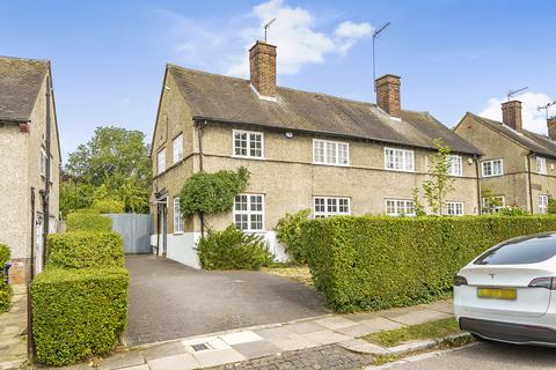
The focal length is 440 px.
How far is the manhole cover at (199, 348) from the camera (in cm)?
657.0
